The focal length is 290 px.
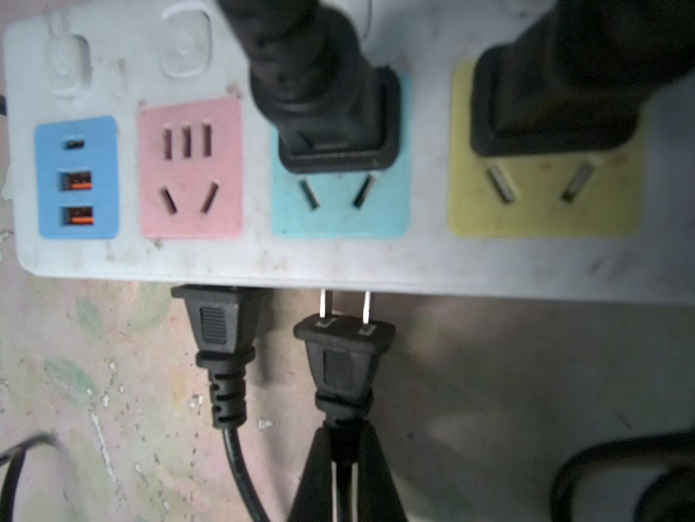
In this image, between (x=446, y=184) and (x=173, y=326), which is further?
(x=173, y=326)

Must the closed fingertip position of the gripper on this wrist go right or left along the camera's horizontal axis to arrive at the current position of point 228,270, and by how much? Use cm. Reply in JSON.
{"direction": "left", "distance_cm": 2.9}

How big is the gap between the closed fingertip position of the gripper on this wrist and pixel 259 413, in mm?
34

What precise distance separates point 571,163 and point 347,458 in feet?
0.28

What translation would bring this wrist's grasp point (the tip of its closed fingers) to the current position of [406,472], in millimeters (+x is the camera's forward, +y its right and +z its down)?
(3, 23, 13)

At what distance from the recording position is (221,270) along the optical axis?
0.08m

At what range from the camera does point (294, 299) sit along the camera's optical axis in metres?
0.10

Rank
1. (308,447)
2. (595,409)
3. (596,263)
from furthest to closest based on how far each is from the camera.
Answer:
(308,447) → (595,409) → (596,263)

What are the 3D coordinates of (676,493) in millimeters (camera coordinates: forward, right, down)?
(80, 88, 58)

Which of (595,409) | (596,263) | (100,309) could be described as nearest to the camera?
(596,263)

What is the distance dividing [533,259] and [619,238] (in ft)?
0.06

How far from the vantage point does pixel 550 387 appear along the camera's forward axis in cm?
8.7

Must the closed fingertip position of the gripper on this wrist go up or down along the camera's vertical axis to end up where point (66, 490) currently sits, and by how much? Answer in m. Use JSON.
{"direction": "down", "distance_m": 0.052}

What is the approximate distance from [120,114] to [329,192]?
2.62 inches

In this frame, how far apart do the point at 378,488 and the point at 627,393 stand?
0.07m

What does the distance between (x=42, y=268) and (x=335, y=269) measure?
10.0 cm

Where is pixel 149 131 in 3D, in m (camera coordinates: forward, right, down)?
(0.082, -0.056, -0.034)

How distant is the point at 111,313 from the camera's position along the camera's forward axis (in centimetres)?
12.5

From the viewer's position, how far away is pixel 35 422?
5.49 inches

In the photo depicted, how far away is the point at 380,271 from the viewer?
0.07 m

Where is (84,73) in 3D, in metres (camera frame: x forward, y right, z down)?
(0.084, -0.077, -0.051)

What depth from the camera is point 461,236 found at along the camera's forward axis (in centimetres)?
6.9

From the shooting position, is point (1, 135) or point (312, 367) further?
point (1, 135)

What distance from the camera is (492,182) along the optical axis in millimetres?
67

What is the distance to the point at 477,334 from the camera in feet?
0.30
